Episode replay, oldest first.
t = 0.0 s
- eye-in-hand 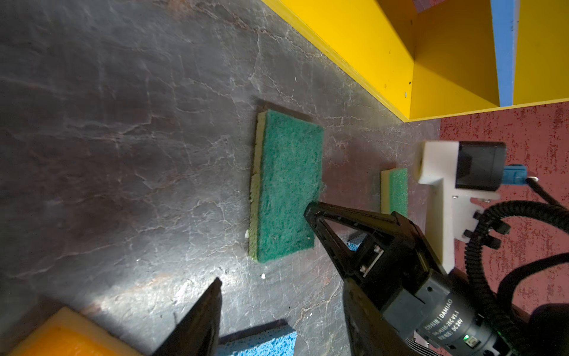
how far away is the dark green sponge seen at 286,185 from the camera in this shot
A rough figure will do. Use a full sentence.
The dark green sponge seen at 286,185 sits 18 cm from the camera.
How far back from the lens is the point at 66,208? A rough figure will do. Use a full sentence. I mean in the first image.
From where the picture was taken, the point at 66,208 is about 10 cm away.
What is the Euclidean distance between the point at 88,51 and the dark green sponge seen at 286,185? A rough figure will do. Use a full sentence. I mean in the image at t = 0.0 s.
Going straight from the point at 88,51 to the dark green sponge seen at 286,185 covers 15 cm.
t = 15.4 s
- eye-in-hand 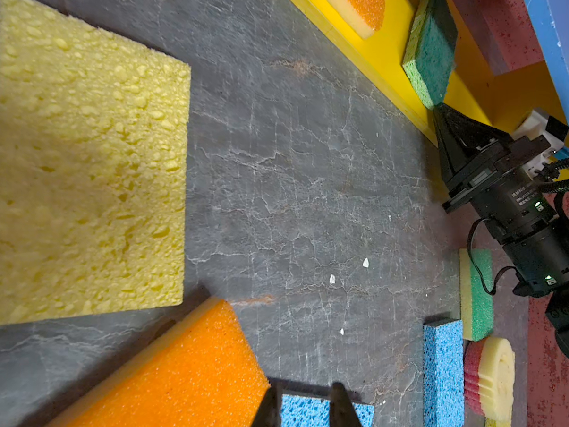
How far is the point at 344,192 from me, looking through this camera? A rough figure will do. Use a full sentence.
In this image, the depth of the point at 344,192 is roughly 28 cm.
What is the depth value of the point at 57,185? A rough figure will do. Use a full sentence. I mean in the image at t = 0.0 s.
The depth of the point at 57,185 is 10 cm.
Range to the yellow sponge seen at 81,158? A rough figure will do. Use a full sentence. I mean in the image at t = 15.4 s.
The estimated depth of the yellow sponge seen at 81,158 from the camera is 14 cm.
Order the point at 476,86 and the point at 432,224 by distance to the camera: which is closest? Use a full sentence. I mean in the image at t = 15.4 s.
Between the point at 476,86 and the point at 432,224, the lens is nearest to the point at 432,224.
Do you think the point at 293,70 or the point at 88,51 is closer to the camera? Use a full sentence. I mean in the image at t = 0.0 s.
Of the point at 293,70 and the point at 88,51, the shallower in depth is the point at 88,51.
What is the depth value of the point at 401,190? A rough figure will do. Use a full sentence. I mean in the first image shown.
As far as I can tell, the point at 401,190 is 36 cm from the camera.
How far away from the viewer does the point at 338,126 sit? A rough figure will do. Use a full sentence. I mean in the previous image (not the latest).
The depth of the point at 338,126 is 25 cm.
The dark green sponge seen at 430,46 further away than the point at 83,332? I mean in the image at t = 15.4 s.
yes
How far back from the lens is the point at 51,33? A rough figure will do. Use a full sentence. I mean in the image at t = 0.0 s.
As far as I can tell, the point at 51,33 is 10 cm from the camera.
